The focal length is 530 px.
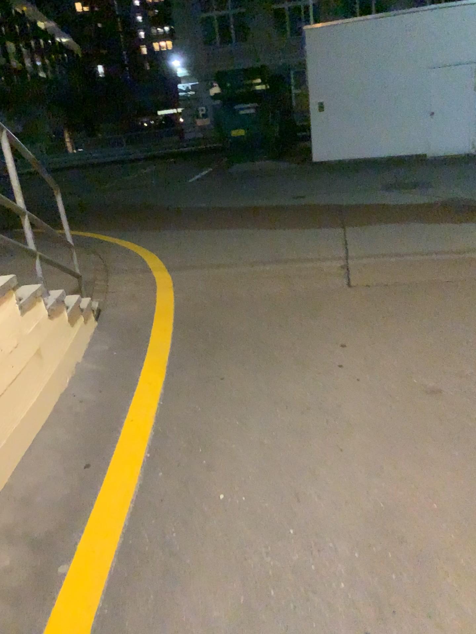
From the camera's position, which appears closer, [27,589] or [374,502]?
[27,589]

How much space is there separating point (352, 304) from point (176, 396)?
1.62 metres

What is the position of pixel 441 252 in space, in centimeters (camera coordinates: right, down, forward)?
(188, -53, 485)

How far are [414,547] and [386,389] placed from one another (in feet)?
3.45

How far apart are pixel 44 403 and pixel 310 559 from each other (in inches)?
64.0

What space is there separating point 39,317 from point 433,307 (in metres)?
2.56

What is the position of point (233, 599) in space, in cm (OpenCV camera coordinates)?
(-1, 90, 164)

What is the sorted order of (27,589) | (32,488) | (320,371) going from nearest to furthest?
(27,589), (32,488), (320,371)

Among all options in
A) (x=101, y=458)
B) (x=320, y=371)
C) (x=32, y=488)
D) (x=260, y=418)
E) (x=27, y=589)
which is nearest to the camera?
(x=27, y=589)

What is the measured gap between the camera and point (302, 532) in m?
1.87

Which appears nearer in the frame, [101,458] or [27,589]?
[27,589]

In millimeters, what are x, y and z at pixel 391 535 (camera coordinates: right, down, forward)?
(535, 778, 1817)

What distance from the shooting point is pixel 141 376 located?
10.4ft

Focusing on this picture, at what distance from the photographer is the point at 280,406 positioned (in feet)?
8.79

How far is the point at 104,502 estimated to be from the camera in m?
2.13

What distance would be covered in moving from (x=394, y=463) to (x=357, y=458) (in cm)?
15

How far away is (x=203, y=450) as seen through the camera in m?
2.39

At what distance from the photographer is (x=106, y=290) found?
4902 millimetres

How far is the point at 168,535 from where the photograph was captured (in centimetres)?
193

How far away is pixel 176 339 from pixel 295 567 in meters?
2.10

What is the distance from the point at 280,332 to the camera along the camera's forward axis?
11.6ft

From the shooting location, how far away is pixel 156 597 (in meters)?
1.69
